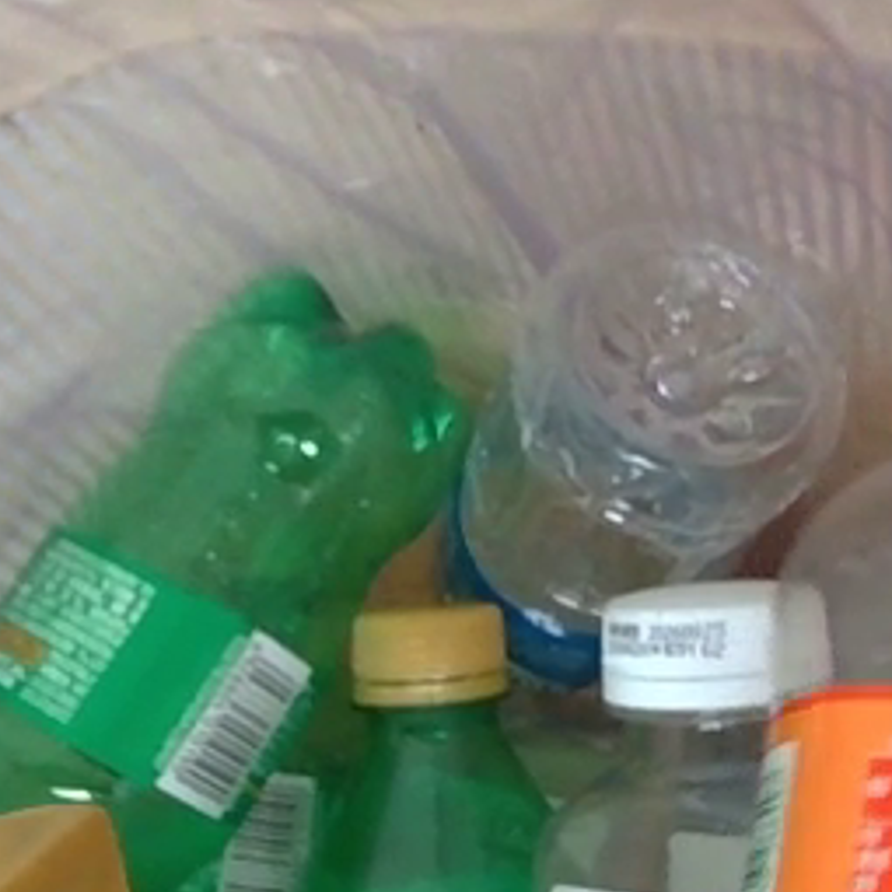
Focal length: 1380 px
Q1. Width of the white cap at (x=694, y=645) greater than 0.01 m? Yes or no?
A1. Yes

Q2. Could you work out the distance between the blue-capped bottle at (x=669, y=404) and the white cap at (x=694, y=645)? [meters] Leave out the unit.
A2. 0.044

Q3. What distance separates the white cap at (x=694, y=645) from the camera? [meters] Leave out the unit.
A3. 0.230

